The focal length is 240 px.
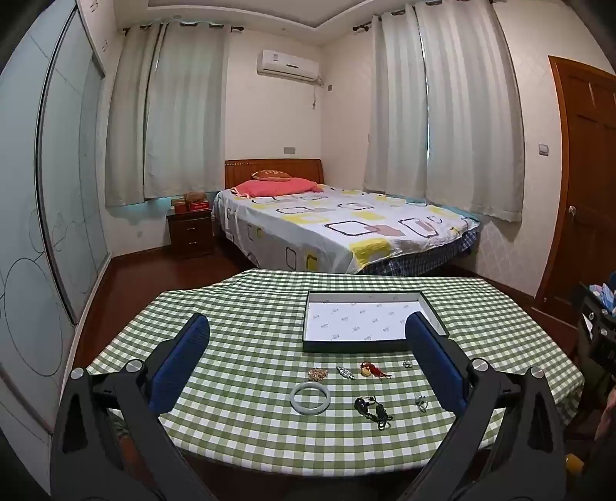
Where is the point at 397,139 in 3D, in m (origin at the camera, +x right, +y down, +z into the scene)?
(0.864, -1.057, 2.019)

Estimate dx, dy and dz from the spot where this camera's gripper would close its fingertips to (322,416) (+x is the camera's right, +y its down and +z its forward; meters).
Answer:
(0.022, 0.236, 0.184)

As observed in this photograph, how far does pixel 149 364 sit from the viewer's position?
68mm

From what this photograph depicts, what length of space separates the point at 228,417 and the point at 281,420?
8.8 centimetres

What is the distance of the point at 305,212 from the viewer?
145.1 centimetres

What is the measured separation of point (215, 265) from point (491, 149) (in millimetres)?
2580

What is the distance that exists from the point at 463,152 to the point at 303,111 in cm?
219.4

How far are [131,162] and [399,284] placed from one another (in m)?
2.538

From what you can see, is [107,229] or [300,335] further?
[107,229]

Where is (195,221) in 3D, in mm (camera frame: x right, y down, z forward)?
(-1113, -273, 2138)

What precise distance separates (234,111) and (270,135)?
0.560m

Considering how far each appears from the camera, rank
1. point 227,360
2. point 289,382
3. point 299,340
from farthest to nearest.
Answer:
point 299,340
point 227,360
point 289,382

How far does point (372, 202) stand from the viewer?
77.33 inches

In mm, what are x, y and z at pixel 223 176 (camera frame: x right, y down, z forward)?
(-939, -797, 2415)

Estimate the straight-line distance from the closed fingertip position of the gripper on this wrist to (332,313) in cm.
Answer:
49.3

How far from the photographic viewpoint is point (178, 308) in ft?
1.935

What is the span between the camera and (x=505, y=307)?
1.810ft

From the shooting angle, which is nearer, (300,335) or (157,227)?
(300,335)

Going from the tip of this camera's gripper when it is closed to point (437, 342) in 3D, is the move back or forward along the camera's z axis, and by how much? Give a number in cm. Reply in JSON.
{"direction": "back", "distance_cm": 4.4}

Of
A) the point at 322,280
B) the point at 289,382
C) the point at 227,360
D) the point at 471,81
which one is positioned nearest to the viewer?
the point at 289,382

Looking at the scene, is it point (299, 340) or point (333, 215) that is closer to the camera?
point (299, 340)

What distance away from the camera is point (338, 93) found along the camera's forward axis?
2649 mm

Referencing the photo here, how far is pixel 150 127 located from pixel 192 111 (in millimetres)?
487

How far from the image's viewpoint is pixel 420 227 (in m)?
1.310

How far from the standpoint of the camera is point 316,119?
3014 mm

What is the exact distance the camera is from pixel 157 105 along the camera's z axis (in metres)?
1.743

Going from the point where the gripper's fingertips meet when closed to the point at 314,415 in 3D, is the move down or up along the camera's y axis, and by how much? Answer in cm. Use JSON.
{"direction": "down", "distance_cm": 23.6}
